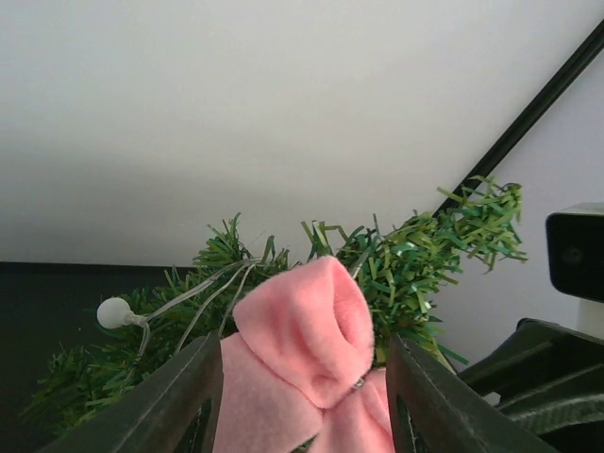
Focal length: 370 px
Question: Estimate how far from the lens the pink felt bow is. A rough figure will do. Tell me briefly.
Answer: I'd estimate 5 in.

